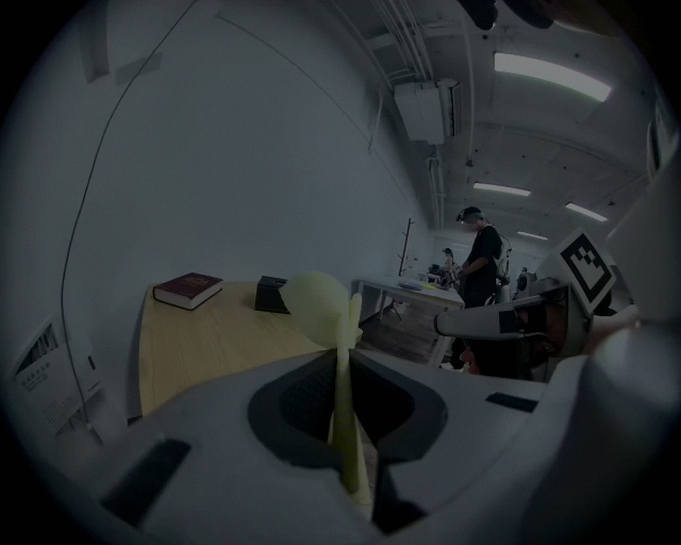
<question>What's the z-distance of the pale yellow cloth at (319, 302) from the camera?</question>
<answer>5 in.</answer>
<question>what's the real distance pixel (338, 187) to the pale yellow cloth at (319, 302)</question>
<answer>50 in.</answer>
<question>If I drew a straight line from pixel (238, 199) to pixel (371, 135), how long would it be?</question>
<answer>62 in.</answer>
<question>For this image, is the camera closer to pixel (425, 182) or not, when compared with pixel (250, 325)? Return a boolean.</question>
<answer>False</answer>
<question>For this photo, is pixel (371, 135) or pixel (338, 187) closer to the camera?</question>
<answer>Pixel (338, 187).</answer>
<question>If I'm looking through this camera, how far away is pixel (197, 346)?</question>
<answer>10 in.</answer>
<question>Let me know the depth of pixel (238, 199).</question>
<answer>25 in.</answer>
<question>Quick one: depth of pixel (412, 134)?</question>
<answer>71 in.</answer>
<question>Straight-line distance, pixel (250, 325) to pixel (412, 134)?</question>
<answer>114 in.</answer>
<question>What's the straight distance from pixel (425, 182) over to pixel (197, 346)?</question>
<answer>181 in.</answer>
